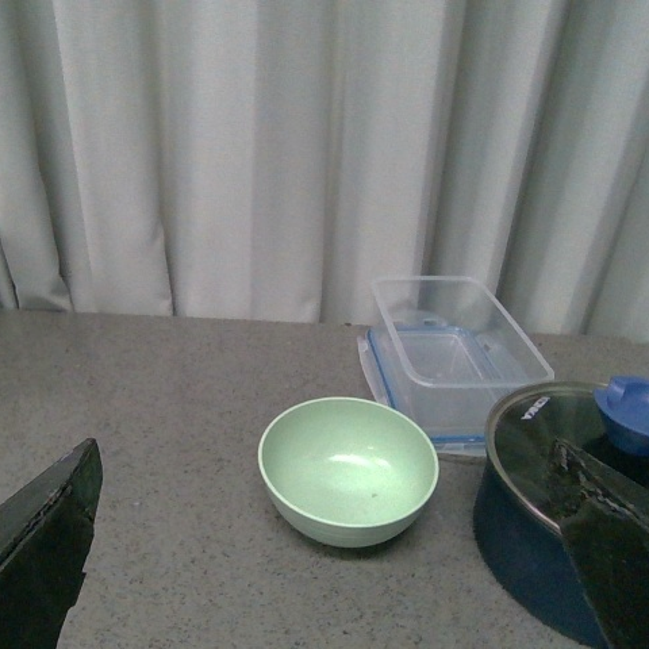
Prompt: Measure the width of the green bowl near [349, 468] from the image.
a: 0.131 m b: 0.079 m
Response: a: 0.131 m

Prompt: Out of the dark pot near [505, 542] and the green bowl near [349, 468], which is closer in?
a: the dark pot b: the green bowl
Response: a: the dark pot

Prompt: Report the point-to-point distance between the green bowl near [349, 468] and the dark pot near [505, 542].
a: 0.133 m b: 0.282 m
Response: a: 0.133 m

